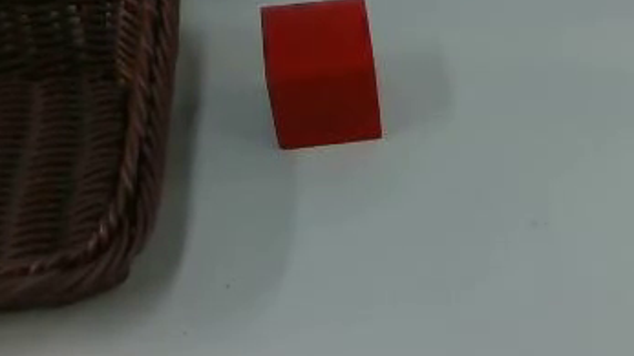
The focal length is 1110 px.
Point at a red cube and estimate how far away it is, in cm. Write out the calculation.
Pixel: (318, 55)
Opposite edges: (312, 3), (328, 143)
Apparent span = √((328 − 312)² + (143 − 3)²) = 141 px
True span ≈ 6.5 cm
Depth = focal length × true span / apparent span = 1110 × 6.5 / 141 = 51.2 cm
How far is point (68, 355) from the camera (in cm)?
45.8
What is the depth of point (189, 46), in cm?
57.8
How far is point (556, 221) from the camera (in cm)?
49.4
